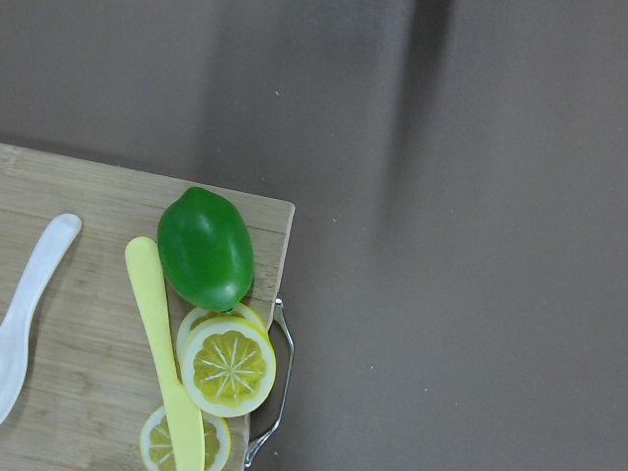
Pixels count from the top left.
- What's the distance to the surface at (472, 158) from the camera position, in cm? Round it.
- I'd estimate 30 centimeters.
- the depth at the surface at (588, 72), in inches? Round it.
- Around 12 inches.
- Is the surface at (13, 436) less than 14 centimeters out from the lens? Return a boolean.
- false
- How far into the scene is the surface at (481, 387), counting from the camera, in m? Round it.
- Close to 0.31 meters.
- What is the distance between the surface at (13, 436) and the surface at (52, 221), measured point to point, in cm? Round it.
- 15 centimeters or so.
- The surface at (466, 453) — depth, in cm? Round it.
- Around 31 centimeters.
